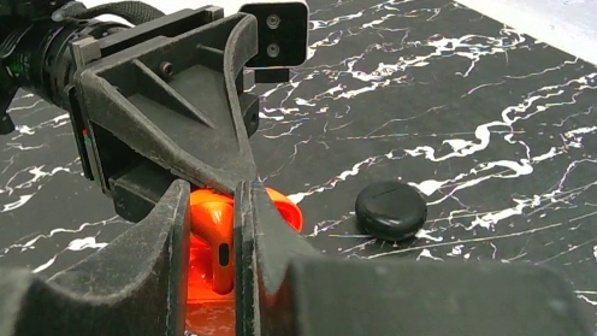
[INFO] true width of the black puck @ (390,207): 48 mm.
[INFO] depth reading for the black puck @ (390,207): 329 mm.
